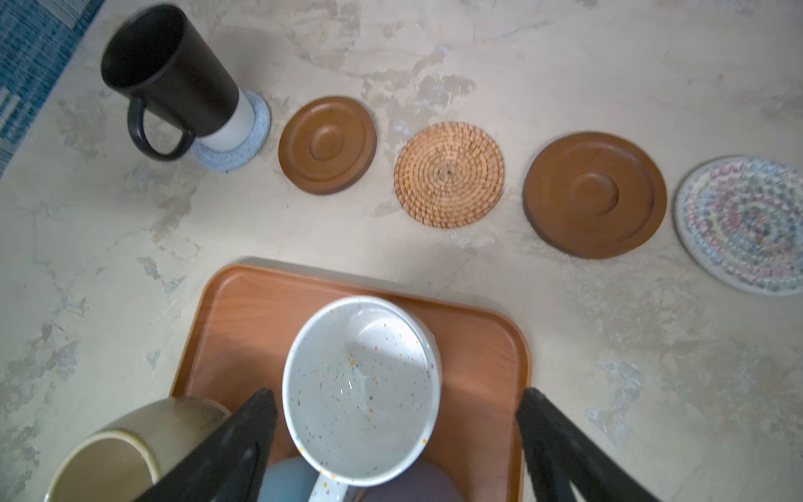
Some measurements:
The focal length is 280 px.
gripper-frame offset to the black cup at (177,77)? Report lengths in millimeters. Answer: You'd move 185 millimeters left, 100 millimeters up and 219 millimeters forward.
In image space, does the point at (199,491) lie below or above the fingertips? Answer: In the image, the point at (199,491) is below the fingertips.
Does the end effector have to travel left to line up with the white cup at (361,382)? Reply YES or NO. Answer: YES
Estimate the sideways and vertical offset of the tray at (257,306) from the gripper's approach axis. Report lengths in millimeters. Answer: To center the tray at (257,306) on the tool axis, the gripper moves 135 millimeters left and 87 millimeters down.
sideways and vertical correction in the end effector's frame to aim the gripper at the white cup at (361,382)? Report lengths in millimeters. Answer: Aligning the claw with the white cup at (361,382) in the gripper frame takes 28 millimeters left and 115 millimeters down.
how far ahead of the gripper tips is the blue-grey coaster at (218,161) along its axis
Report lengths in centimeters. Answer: Around 28 centimeters forward.
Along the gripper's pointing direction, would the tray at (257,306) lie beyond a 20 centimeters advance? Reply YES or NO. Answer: NO
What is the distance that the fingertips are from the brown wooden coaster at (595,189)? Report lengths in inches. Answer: About 10 inches straight-line.
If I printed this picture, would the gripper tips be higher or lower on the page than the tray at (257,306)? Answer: The gripper tips are lower in the picture.
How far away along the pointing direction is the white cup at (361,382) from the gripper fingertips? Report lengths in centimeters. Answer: Roughly 10 centimeters ahead of the tips.
